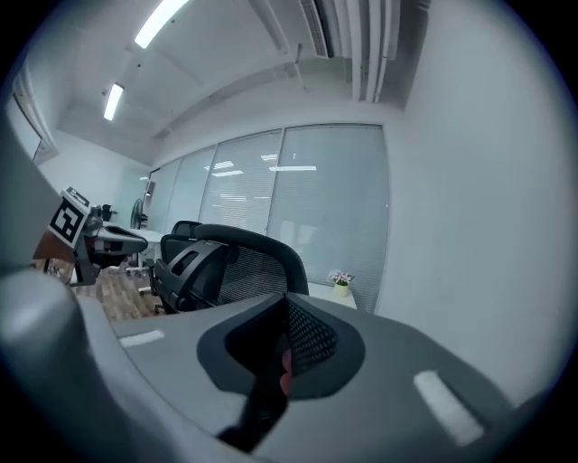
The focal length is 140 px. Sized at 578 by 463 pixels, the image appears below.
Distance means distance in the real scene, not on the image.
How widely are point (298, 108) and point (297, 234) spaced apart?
4.857 feet

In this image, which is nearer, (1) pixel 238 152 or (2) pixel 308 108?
(2) pixel 308 108

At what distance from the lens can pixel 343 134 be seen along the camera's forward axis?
1132 mm

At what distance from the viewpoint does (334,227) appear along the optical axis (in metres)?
1.102

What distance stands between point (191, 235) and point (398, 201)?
1.775 meters

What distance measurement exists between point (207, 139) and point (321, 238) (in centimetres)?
228.0

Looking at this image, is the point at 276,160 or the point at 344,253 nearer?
the point at 344,253

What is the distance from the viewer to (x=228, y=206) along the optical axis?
1.494 metres

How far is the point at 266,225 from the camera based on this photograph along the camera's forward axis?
1308 millimetres

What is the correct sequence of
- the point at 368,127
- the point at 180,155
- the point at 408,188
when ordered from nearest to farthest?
the point at 408,188 < the point at 368,127 < the point at 180,155

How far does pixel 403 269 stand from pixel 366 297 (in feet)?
1.211

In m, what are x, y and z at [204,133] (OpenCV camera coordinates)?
(-1.425, -1.633, 1.857)

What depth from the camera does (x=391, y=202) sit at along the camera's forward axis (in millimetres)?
945

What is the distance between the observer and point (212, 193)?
5.274ft

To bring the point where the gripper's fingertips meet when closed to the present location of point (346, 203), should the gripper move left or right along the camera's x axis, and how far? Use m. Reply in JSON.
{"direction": "right", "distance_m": 0.497}

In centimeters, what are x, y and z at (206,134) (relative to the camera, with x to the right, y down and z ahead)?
(-136.1, -157.9, 182.8)

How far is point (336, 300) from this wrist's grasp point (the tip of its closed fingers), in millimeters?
850

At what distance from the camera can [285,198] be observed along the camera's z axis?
126.9 centimetres

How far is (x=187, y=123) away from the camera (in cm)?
220.4

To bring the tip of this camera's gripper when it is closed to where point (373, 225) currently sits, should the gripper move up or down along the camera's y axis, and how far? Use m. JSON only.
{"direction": "up", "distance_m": 0.077}

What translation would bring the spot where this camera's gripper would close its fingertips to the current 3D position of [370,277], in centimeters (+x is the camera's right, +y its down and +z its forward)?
(67.2, 33.6, 86.1)

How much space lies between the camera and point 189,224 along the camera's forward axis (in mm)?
1053

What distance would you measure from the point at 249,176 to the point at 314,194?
29.79 inches

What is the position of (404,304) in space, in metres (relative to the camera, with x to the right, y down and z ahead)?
(0.926, 0.602, 0.812)

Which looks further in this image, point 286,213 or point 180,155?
point 180,155

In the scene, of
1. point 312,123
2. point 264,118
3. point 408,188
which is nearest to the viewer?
point 408,188

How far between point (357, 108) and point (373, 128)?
0.324 meters
